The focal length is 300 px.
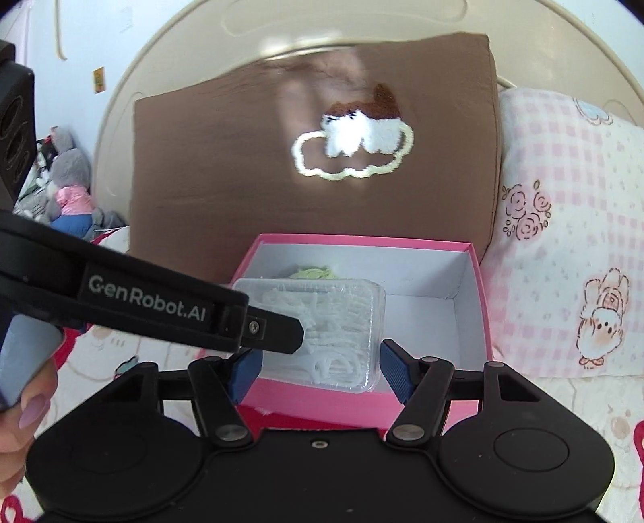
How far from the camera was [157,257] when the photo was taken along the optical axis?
0.474 m

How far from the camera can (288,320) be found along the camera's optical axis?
117 mm

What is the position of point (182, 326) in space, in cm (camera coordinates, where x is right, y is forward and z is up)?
(-3.8, 7.6, -1.3)

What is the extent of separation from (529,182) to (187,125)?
51.1cm

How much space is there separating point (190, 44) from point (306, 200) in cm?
42.9

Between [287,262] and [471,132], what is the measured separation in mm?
305

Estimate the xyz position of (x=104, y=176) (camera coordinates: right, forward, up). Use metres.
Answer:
(-0.677, 0.726, 0.327)

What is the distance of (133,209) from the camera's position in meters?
0.466

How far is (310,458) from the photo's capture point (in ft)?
0.167

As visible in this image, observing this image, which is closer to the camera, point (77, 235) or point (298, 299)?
point (298, 299)

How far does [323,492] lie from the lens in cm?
4.2

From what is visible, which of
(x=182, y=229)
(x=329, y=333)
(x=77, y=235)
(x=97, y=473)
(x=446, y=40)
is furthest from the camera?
(x=77, y=235)

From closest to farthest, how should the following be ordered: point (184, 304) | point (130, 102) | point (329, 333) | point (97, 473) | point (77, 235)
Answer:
1. point (97, 473)
2. point (184, 304)
3. point (329, 333)
4. point (130, 102)
5. point (77, 235)

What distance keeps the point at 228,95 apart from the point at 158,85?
26.6cm

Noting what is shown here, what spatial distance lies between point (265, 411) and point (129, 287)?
31.6 centimetres

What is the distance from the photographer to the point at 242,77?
1.273 ft

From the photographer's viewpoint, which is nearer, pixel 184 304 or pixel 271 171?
pixel 184 304

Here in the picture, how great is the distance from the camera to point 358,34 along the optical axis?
1.106ft

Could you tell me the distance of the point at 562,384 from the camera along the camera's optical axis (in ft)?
0.946

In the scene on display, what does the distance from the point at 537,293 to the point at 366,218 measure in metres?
0.241

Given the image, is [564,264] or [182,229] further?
[182,229]

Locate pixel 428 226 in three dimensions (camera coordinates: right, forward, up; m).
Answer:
(0.138, 0.354, 0.066)

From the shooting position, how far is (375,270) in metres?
0.409
